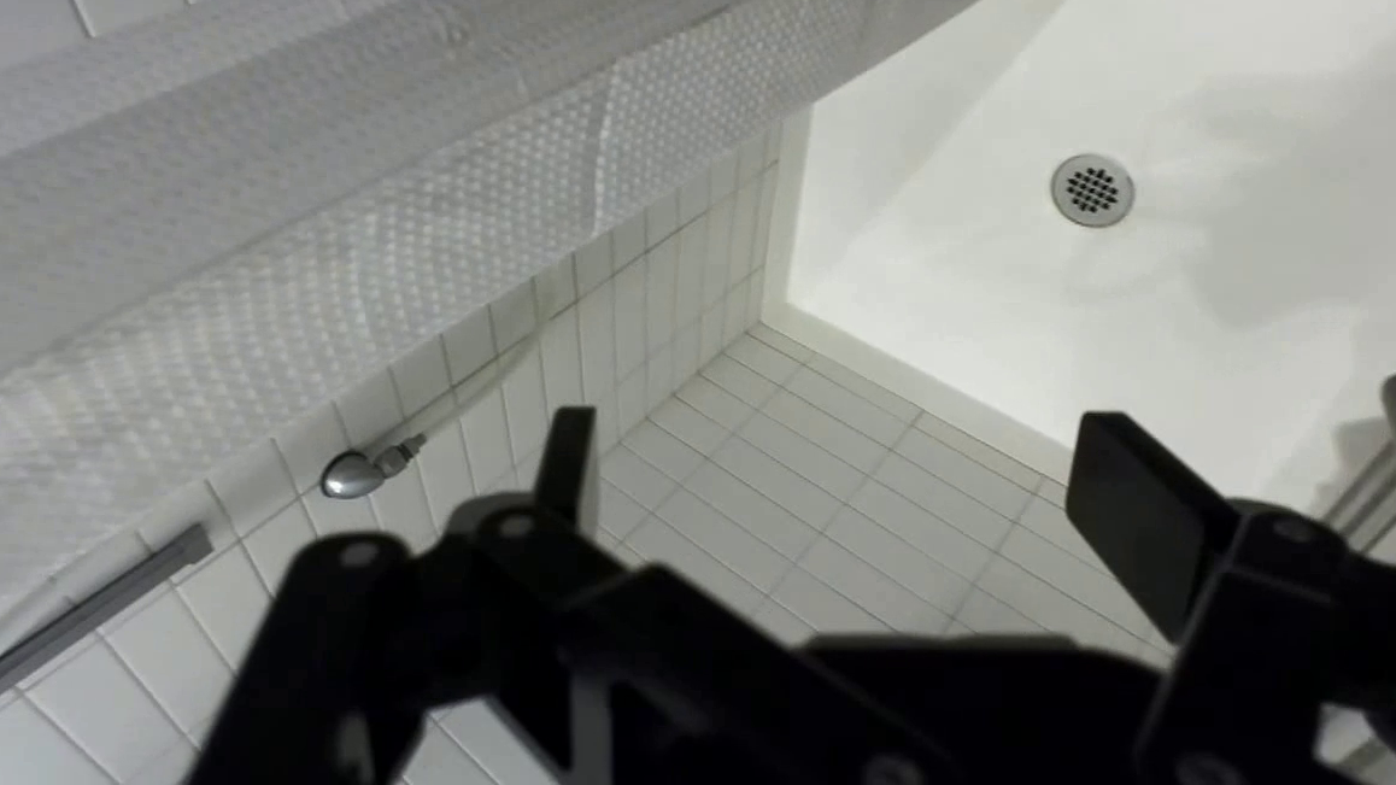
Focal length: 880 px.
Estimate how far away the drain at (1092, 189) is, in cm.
131.4
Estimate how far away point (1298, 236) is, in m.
1.148
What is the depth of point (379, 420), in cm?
102.4
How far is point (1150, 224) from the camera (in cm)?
126.2
